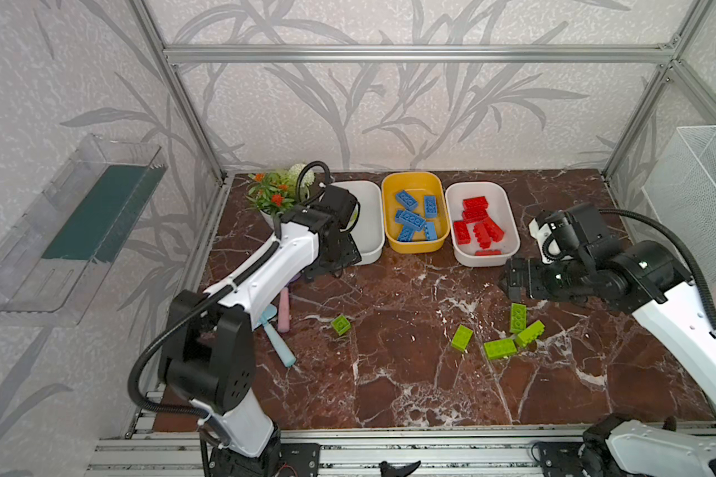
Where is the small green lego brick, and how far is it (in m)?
(463, 336), 0.899 m
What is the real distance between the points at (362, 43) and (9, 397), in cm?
90.3
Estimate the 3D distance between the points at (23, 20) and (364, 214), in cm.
75.6
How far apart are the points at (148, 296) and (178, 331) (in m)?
0.609
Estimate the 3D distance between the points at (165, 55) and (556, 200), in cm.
107.1
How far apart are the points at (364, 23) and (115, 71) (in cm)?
52.6
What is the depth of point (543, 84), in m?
1.054
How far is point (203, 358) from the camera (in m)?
0.480
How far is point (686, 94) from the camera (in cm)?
91.8
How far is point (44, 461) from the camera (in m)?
0.664
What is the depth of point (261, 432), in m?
0.631
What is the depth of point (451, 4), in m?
0.899
